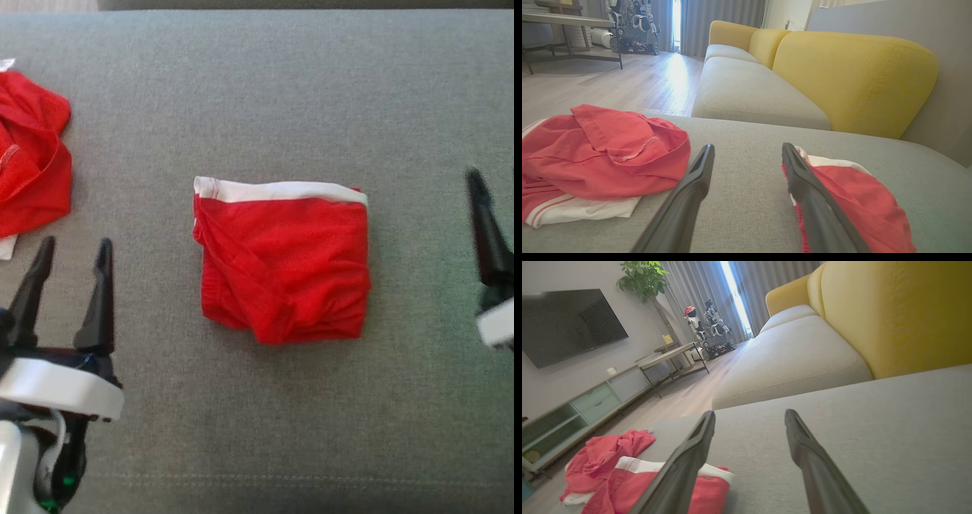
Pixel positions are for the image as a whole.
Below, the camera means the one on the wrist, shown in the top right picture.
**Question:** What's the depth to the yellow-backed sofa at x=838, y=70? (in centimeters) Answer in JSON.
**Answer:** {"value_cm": 76.5}

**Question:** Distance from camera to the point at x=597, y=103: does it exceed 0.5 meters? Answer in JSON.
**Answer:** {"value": true}

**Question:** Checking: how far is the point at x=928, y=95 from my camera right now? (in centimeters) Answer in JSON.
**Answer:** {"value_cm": 64.7}

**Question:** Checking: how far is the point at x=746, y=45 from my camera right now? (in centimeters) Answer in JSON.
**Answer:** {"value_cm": 264.4}

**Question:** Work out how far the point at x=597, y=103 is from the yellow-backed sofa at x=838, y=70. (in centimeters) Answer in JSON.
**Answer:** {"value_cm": 147.8}

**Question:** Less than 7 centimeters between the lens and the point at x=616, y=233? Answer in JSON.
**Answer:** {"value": false}

